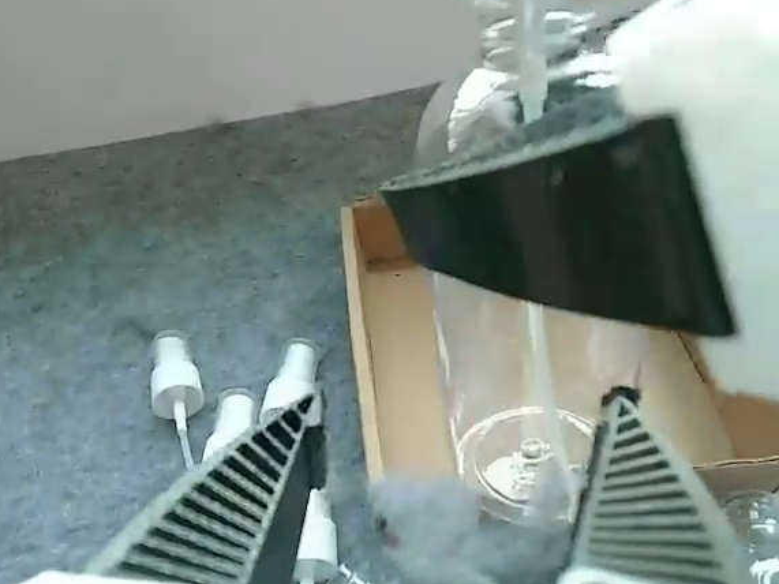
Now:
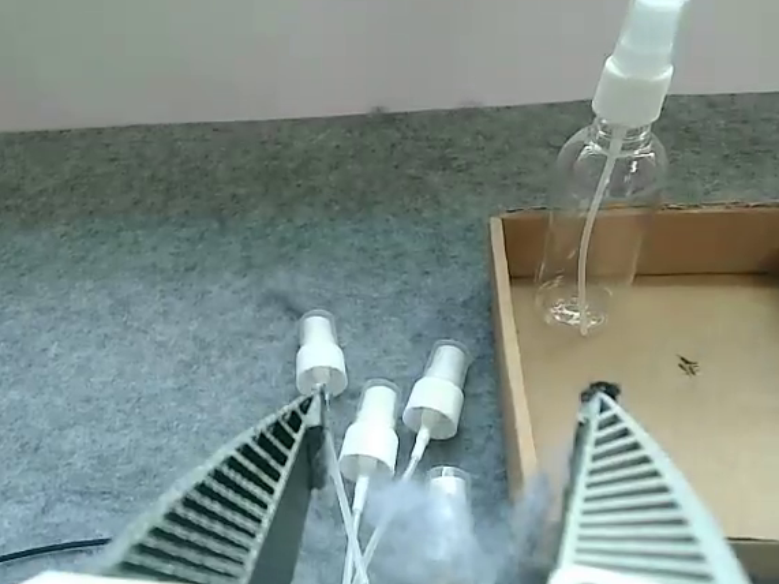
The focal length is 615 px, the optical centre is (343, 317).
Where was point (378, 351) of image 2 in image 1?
[235, 360]
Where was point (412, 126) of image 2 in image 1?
[251, 132]
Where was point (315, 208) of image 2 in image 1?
[162, 226]
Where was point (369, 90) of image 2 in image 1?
[202, 102]
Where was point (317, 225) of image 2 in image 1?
[165, 244]
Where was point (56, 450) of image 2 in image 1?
out of view
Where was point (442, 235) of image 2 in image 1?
[288, 236]
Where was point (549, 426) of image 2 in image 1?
[400, 403]
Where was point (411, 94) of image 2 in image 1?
[245, 102]
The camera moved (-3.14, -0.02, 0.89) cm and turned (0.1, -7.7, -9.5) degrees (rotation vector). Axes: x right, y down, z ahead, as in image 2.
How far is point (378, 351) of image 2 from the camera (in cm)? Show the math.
Match in image 1: (235, 360)
Lens distortion: small
With the camera's turn undone = (235, 360) rotated by (-0.1, 7.7, 9.5) degrees = (313, 349)
Disparity in x = 313 - 378 = -65 px
Pixels from centre = 313 - 343 = -30 px
Depth = (focal length × move right - pixels from centre × move ahead) / disparity = (615 × (-3.14) - (-30) × 0.89) / (-65) = (-1931.1 - (-26.7)) / (-65) = -1904.4 / (-65) = 29.3 cm
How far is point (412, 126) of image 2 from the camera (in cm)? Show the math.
Match in image 1: (251, 132)
Lens distortion: small
With the camera's turn undone = (251, 132) rotated by (-0.1, 7.7, 9.5) degrees = (365, 129)
Disparity in x = 365 - 412 = -47 px
Pixels from centre = 365 - 343 = 22 px
Depth = (focal length × move right - pixels from centre × move ahead) / disparity = (615 × (-3.14) - 22 × 0.89) / (-47) = (-1931.1 - 19.58) / (-47) = -1950.68 / (-47) = 41.5 cm
